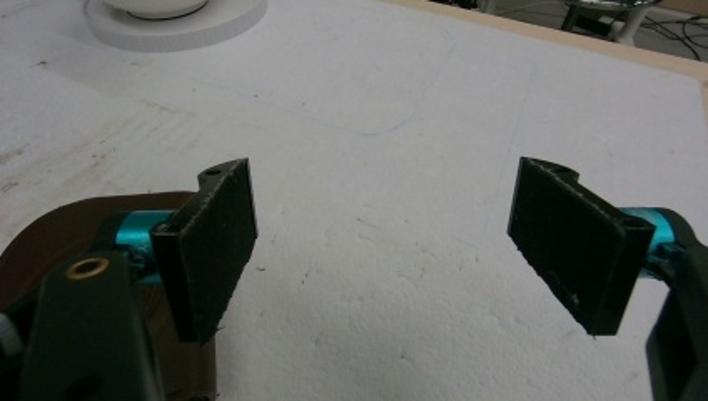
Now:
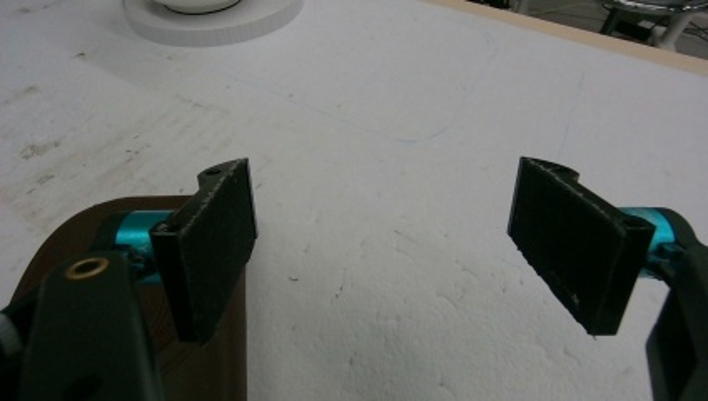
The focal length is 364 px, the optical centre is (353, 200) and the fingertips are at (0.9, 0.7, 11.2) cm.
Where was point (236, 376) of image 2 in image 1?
[205, 360]
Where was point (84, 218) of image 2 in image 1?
[56, 220]
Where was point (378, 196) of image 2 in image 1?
[341, 187]
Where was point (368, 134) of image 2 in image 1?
[331, 129]
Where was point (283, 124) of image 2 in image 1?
[248, 123]
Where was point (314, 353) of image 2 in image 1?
[282, 335]
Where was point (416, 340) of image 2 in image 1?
[378, 318]
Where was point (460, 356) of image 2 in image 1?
[419, 330]
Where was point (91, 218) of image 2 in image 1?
[66, 220]
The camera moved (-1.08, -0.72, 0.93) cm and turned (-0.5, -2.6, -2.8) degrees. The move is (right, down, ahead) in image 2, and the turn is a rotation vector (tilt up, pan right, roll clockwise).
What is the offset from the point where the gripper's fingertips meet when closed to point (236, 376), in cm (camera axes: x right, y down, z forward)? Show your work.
Same point in image 1: (205, 360)
Lens distortion: small
Without the rotation = (205, 360) rotated by (0.5, 2.6, 2.8) degrees = (217, 347)
Disparity in y = 347 − 376 = -29 px
Pixels from centre = 347 − 200 = 147 px
Depth = (focal length × move down − pixels from centre × move ahead) / disparity = (364 × (-0.72) − 147 × 0.93) / (-29) = (-262.08 − 136.71) / (-29) = -398.79 / (-29) = 13.8 cm
Right of the camera = (x − centre x) × depth / focal length = (236 − 353) × 13.8 / 364 = -4.4 cm
Down from the camera = (y − centre y) × depth / focal length = (376 − 200) × 13.8 / 364 = 6.7 cm
From the fingertips = (right, down, depth) − fingertips = (-4.4, 6.7, 13.8) − (0.9, 0.7, 11.2) = (-5.3, 6.0, 2.6) cm
Between the fingers? no
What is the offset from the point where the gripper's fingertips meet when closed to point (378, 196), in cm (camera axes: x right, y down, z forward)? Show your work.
Same point in image 1: (341, 187)
Lens distortion: small
Without the rotation = (341, 187) rotated by (0.5, 2.6, 2.8) degrees = (358, 184)
Disparity in x = 358 − 378 = -20 px
Pixels from centre = 358 − 353 = 5 px
Depth = (focal length × move right − pixels from centre × move ahead) / disparity = (364 × (-1.08) − 5 × 0.93) / (-20) = (-393.12 − 4.65) / (-20) = -397.77 / (-20) = 19.9 cm
Right of the camera = (x − centre x) × depth / focal length = (378 − 353) × 19.9 / 364 = 1.4 cm
Down from the camera = (y − centre y) × depth / focal length = (196 − 200) × 19.9 / 364 = -0.2 cm
From the fingertips = (right, down, depth) − fingertips = (1.4, -0.2, 19.9) − (0.9, 0.7, 11.2) = (0.5, -0.9, 8.7) cm
Between the fingers? no
